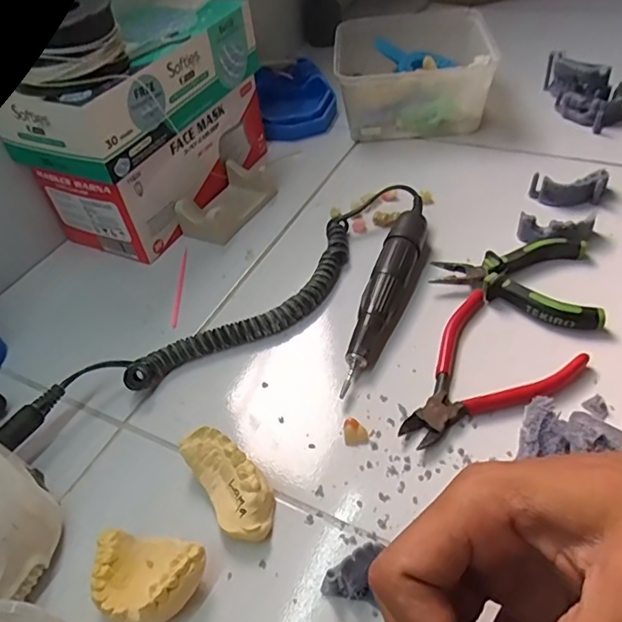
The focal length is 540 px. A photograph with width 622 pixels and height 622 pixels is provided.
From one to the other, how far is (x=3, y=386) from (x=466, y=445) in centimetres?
31.6

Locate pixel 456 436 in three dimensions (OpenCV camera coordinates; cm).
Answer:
(8.6, 7.4, 31.7)

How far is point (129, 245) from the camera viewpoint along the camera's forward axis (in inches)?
17.83

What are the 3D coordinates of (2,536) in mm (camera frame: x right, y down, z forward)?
(-151, 110, 263)

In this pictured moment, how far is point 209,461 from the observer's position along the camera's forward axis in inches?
12.14

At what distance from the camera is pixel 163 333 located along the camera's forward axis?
403 millimetres

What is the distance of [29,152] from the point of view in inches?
16.00

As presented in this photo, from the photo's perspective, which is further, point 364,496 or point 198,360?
point 198,360

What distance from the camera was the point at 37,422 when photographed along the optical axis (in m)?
0.328

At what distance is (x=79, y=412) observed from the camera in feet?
1.186

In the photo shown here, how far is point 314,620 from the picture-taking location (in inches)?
10.24

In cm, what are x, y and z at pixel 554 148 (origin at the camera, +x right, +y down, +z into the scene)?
(23.0, -15.4, 50.9)

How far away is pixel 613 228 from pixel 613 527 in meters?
0.327

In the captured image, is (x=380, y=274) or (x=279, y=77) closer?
(x=380, y=274)

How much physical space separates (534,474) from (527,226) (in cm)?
27.1

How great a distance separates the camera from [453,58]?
0.587m

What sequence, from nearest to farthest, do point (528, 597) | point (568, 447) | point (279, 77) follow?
point (528, 597), point (568, 447), point (279, 77)

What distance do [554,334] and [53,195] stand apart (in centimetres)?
40.5

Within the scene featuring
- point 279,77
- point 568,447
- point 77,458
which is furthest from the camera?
point 279,77

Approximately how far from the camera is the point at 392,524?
0.287 metres

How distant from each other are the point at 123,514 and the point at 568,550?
9.38 inches

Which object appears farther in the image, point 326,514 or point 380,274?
point 380,274

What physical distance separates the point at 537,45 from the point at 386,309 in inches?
27.72
